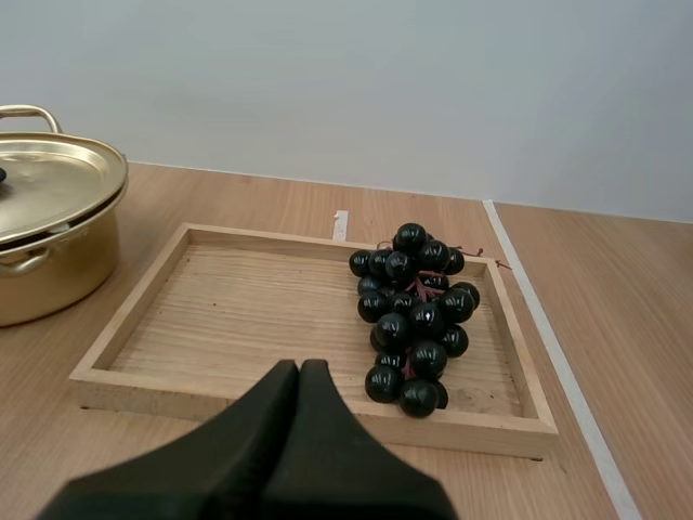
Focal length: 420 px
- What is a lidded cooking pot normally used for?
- It is normally used for cooking food, such as soups or noodles, on a stove.
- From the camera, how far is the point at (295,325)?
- Around 288 mm.
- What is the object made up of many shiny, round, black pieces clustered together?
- It is a bunch of dark grapes, which may be artificial.
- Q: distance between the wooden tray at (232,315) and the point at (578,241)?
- Around 354 mm.
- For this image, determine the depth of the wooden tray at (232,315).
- Around 290 mm.
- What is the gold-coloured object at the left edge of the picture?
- A pot with a lid
